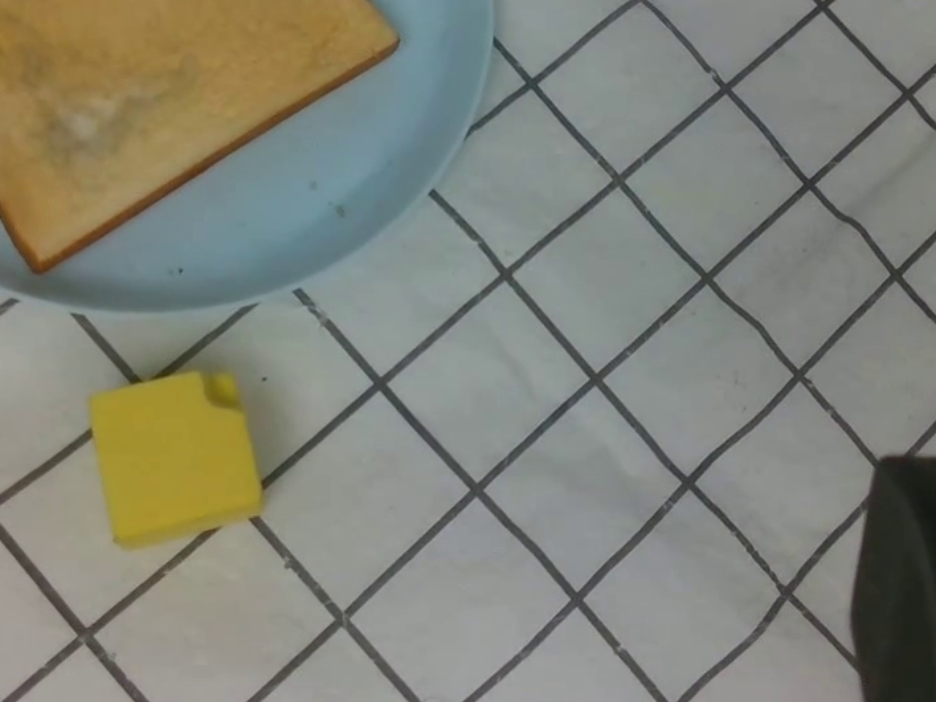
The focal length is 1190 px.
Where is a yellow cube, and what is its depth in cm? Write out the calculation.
Pixel: (170, 435)
Endpoints: (157, 381), (192, 533)
Span in pixels = sqrt((192 - 157)^2 + (533 - 381)^2) = 156 px
Real span ≈ 3.7 cm
Depth = focal length * real span / span in pixels = 1190 * 3.7 / 156 = 28.2 cm
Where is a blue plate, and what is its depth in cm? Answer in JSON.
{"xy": [305, 194], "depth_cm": 34.1}
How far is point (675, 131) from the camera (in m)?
0.370
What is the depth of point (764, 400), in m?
0.354
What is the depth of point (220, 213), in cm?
33.4
